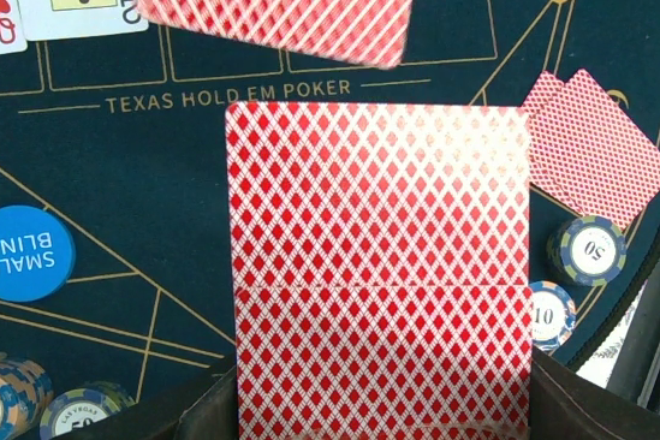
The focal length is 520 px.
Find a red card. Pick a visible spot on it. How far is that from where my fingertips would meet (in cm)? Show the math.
Where the fingertips would meet: at (392, 340), depth ~ 14.9 cm
Red card: at (378, 190), depth ~ 10.5 cm
Ahead = object depth - fingertip depth = 10.5 - 14.9 = -4.4 cm
Right of the fingertips ~ -0.2 cm
Down from the fingertips ~ -3.6 cm
Total distance = sqrt(ahead**2 + right**2 + down**2) = sqrt((-4.4)**2 + (-0.2)**2 + (-3.6)**2) = 5.7 cm
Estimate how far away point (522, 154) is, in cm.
10.9
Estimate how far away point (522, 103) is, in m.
0.308
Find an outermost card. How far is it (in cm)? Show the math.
Pixel: (70, 10)
Edges: (21, 10), (136, 10)
Span in the image = 136 - 21 = 115 px
True span ~ 5.8 cm
Depth = focal length * true span / span in the image = 520 * 5.8 / 115 = 26.2 cm
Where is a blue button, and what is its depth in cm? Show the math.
Pixel: (21, 250)
Edges: (9, 207), (32, 299)
Span in the image = sqrt((32 - 9)**2 + (299 - 207)**2) = 95 px
True span ~ 4.9 cm
Depth = focal length * true span / span in the image = 520 * 4.9 / 95 = 26.8 cm
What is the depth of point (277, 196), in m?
0.102
